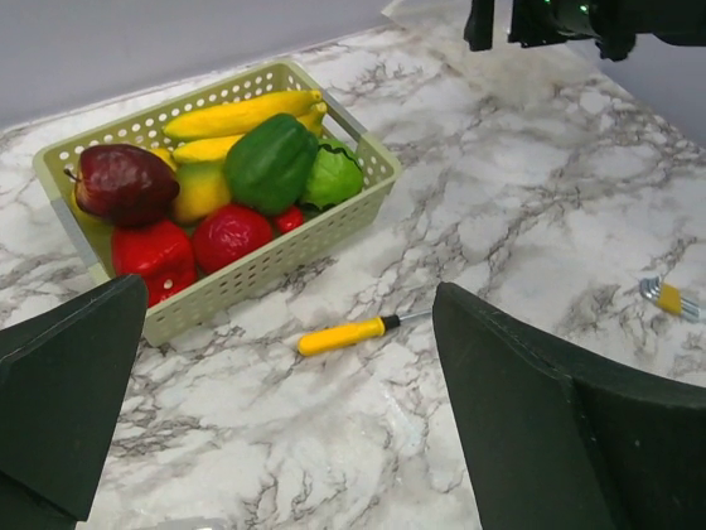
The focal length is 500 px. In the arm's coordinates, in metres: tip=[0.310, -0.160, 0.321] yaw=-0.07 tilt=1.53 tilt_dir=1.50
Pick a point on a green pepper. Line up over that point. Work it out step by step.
Green pepper: at (267, 167)
Going straight down, the gripper lands at: (266, 491)
Error right in the image ≈ -0.012 m
Error up in the image ≈ 0.238 m
Image right, in the arm's axes = (cos(yaw), sin(yaw)) = (cos(-0.07), sin(-0.07)) = (0.998, -0.070)
Image up, in the arm's axes = (-sin(yaw), cos(yaw)) = (0.070, 0.998)
Move = error right × image right + error up × image up = -0.012 × (0.998, -0.070) + 0.238 × (0.070, 0.998) = (0.005, 0.238) m
New position = tip + move = (0.310, -0.160) + (0.005, 0.238) = (0.315, 0.078) m
Length of the move = √(0.005² + 0.238²) = 0.238 m
Lined up to begin with (within 0.02 m)? 0.238 ≥ 0.02, so no
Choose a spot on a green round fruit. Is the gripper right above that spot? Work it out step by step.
Green round fruit: at (334, 179)
Going straight down, the gripper lands at: (266, 491)
Error right in the image ≈ 0.053 m
Error up in the image ≈ 0.259 m
Image right, in the arm's axes = (cos(yaw), sin(yaw)) = (cos(-0.07), sin(-0.07)) = (0.998, -0.070)
Image up, in the arm's axes = (-sin(yaw), cos(yaw)) = (0.070, 0.998)
Move = error right × image right + error up × image up = 0.053 × (0.998, -0.070) + 0.259 × (0.070, 0.998) = (0.071, 0.255) m
New position = tip + move = (0.310, -0.160) + (0.071, 0.255) = (0.381, 0.095) m
Length of the move = √(0.071² + 0.255²) = 0.265 m
Lined up (within 0.02 m)? 0.265 ≥ 0.02, so no
